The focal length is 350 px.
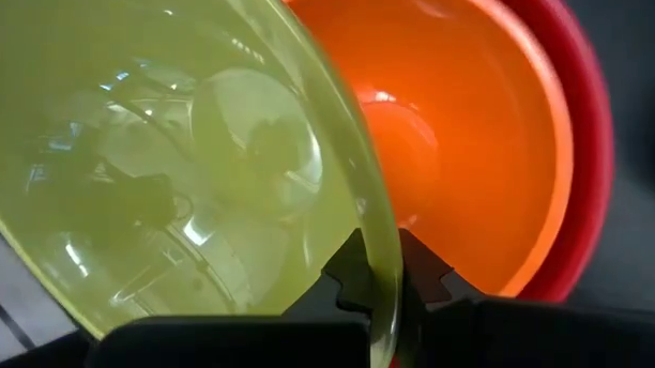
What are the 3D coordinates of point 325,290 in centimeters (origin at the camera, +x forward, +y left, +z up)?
(6.6, 0.0, -2.0)

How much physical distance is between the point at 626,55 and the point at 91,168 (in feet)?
1.139

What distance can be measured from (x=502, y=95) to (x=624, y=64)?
0.124 m

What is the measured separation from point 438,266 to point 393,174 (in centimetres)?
17.5

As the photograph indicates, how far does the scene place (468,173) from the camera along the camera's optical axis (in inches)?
8.87

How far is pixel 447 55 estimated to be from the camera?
21.1cm

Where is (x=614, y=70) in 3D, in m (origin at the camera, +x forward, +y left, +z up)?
(0.246, -0.208, 0.083)

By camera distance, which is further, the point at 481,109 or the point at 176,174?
the point at 481,109

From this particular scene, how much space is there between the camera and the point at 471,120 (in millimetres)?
220

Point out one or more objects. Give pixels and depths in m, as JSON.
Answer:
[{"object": "orange bowl", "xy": [472, 152], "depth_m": 0.223}]

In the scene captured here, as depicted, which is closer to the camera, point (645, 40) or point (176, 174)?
point (176, 174)

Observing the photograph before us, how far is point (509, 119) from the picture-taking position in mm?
200

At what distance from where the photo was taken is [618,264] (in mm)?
247

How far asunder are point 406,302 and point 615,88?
277 mm

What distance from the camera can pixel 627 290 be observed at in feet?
0.806

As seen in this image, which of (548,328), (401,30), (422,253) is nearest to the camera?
(548,328)

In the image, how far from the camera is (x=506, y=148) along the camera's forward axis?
205 mm

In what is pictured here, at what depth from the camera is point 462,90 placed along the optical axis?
21.7cm
